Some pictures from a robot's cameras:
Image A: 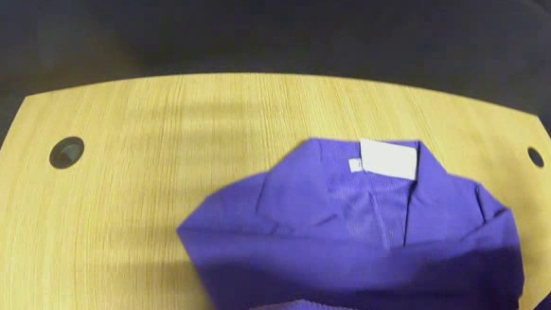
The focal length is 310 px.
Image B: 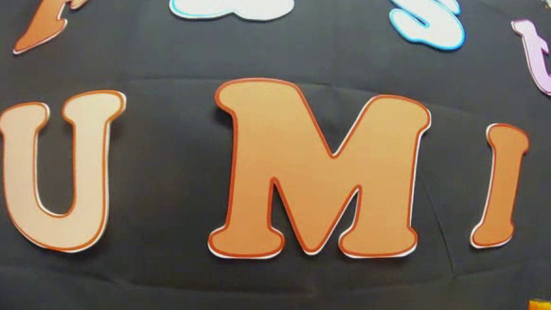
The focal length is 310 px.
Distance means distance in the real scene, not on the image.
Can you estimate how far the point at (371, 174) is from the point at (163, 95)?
about 36.4 centimetres
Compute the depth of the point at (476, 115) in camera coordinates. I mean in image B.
about 50.5 centimetres
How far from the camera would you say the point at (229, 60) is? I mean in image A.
about 43.6 centimetres
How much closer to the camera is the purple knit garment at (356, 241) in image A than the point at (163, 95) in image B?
13.4 centimetres
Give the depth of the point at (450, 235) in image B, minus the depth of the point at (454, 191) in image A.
11.0 centimetres
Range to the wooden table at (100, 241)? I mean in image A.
about 30.4 centimetres
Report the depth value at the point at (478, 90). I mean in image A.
about 49.3 centimetres
